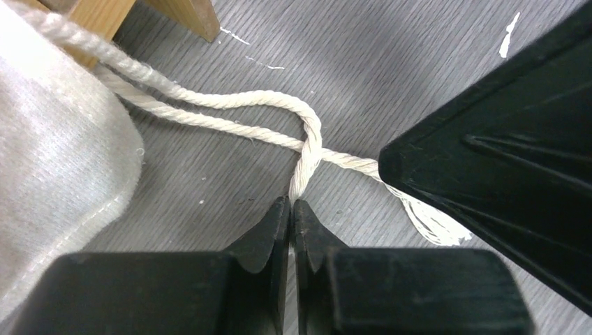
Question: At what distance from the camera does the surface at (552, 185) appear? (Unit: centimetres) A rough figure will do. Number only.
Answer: 7

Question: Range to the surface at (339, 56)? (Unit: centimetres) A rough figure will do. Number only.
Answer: 16

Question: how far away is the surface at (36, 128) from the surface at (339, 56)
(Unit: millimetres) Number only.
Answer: 130

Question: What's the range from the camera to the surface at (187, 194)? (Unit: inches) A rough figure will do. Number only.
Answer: 6

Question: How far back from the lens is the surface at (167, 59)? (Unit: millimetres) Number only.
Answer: 150

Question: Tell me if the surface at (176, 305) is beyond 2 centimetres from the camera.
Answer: Yep.

